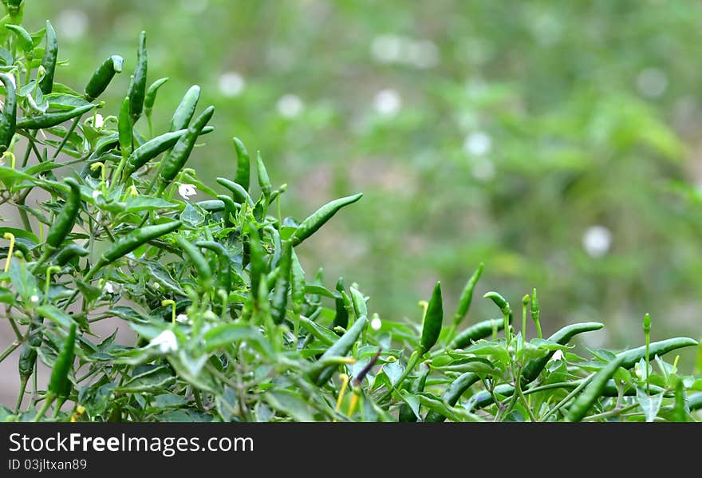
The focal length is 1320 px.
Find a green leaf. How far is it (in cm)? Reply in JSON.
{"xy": [234, 336], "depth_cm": 67.9}
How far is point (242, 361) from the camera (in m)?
0.722
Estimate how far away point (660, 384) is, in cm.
82.9
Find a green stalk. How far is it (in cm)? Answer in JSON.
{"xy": [648, 345], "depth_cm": 78.5}
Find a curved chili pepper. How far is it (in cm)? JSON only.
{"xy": [49, 60], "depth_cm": 84.7}
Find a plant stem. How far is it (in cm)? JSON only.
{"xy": [610, 412], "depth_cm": 79.7}
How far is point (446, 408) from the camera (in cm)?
79.6
